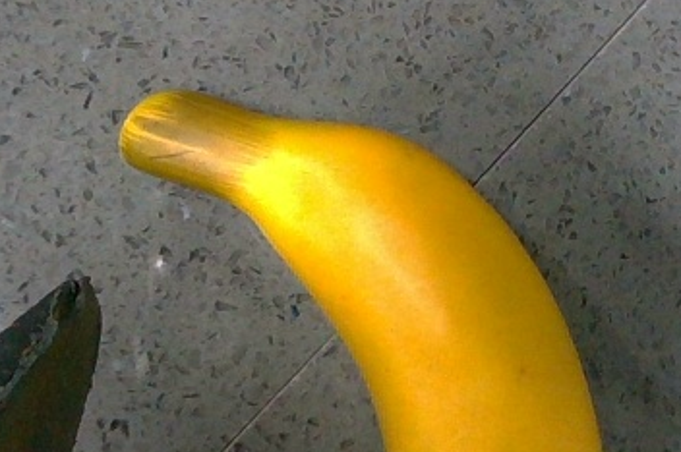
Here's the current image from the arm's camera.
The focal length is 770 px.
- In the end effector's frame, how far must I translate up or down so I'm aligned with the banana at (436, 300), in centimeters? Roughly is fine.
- Move the gripper 2 cm down.
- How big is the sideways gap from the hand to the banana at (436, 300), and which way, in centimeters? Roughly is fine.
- 1 cm to the right.
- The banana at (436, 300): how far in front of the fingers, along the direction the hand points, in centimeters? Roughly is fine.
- That'd be 2 cm.
